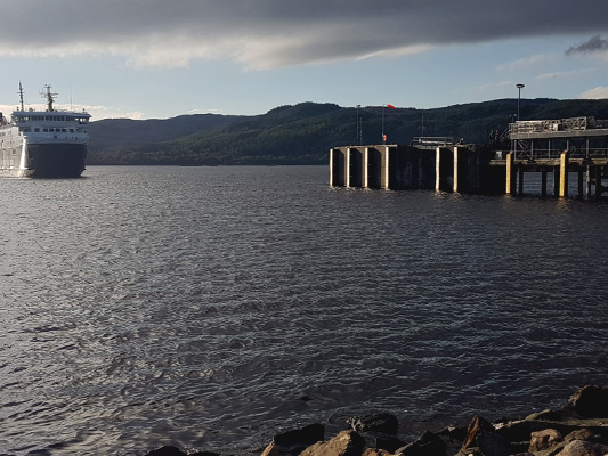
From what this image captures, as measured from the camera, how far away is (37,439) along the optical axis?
1283cm

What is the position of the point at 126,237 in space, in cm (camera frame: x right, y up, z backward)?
(-1090, -60, -4454)

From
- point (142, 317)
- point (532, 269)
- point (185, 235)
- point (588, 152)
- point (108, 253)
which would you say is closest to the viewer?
point (142, 317)

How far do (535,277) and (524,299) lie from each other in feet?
14.9

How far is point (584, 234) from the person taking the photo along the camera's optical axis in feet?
138

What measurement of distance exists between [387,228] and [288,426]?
34232mm

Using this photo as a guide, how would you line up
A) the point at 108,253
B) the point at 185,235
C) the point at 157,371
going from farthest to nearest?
the point at 185,235 > the point at 108,253 > the point at 157,371

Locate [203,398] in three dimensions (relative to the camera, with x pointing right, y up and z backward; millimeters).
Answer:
(-2053, -3484, -14880)

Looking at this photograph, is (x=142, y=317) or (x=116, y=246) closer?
(x=142, y=317)

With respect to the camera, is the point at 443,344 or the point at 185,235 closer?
the point at 443,344

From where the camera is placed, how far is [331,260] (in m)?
33.3

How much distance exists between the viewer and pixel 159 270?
31.1 meters

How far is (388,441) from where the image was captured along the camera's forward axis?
40.2ft

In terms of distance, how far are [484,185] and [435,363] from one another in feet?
214

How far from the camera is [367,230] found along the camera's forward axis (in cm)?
4581

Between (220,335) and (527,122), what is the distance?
61.4m

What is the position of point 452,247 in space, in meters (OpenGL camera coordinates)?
(7.44, -1.00, -36.76)

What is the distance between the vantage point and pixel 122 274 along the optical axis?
30.4 meters

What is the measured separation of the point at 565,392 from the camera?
15089mm

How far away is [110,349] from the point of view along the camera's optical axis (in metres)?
18.6

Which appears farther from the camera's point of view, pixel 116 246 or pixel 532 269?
pixel 116 246

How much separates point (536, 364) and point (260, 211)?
48692 millimetres

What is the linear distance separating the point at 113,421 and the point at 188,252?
23.5m
